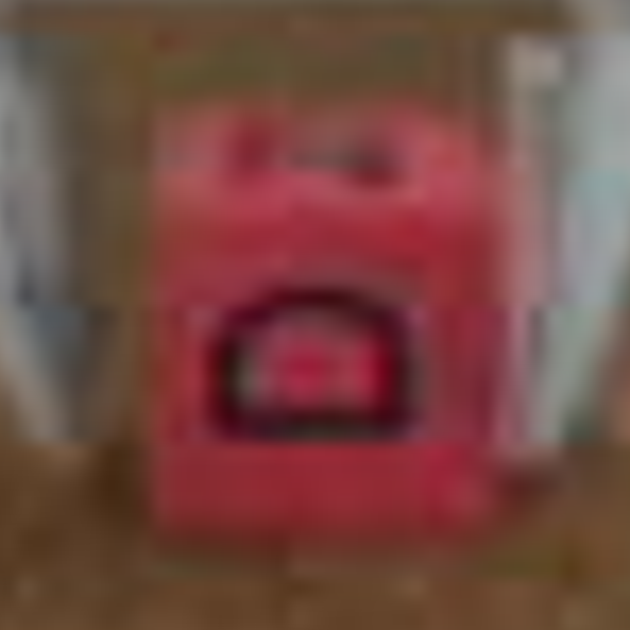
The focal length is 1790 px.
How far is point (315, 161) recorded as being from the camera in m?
0.180

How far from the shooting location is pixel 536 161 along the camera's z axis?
17.3 centimetres

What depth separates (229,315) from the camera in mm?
170

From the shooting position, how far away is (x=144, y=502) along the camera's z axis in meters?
0.181

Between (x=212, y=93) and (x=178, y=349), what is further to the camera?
(x=212, y=93)

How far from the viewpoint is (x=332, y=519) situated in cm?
17.8

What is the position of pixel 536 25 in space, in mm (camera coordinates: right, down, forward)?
(50, -65, 403)

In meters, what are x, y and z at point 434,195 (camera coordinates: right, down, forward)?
(0.011, -0.011, 0.170)

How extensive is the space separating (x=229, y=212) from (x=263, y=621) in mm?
38

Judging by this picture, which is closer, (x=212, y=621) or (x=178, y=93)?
(x=212, y=621)

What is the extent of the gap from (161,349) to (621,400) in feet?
0.217

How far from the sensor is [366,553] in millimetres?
176

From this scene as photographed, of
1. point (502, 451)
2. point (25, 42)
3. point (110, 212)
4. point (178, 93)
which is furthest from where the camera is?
point (25, 42)

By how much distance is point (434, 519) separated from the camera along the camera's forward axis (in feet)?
0.588

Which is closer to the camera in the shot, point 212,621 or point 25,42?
point 212,621

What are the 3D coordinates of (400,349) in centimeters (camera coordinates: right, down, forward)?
(0.8, 0.3, 17.2)

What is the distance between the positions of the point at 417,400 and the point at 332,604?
2.2 cm

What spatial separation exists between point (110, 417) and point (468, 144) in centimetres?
5.3

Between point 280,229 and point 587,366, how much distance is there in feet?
0.111

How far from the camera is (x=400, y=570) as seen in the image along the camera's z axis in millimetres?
174

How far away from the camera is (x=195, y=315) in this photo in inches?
6.67

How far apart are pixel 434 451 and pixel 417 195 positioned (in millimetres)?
26

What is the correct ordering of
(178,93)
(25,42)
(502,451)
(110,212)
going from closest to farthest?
(502,451) < (110,212) < (178,93) < (25,42)
